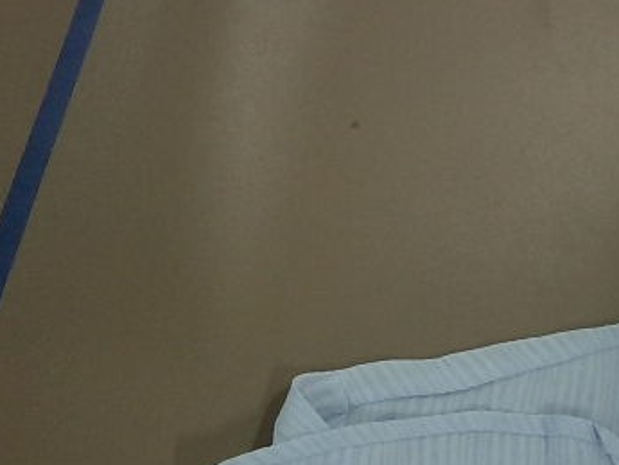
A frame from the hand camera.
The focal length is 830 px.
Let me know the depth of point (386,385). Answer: 32.6cm
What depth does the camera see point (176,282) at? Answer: 32.7cm
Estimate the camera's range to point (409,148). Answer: 36.6cm
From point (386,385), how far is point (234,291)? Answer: 7.1cm
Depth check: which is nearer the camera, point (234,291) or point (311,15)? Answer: point (234,291)
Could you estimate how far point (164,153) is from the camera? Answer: 34.5cm
